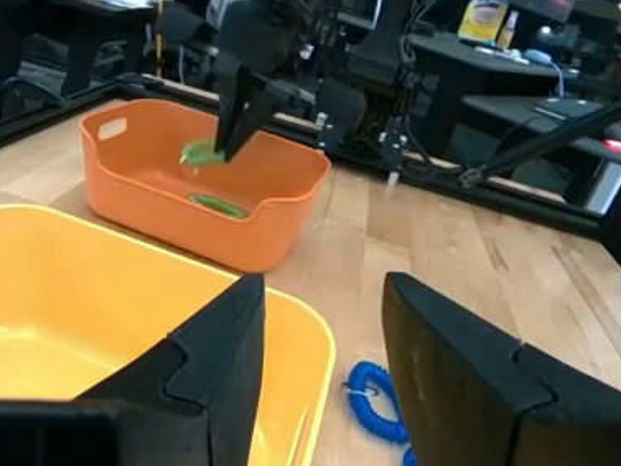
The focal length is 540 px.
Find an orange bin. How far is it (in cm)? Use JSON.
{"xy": [147, 190], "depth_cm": 43.2}
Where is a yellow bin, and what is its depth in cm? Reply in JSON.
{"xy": [48, 297], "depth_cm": 31.3}
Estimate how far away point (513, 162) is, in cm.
70.8
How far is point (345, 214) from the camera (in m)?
0.606
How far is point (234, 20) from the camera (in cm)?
42.0
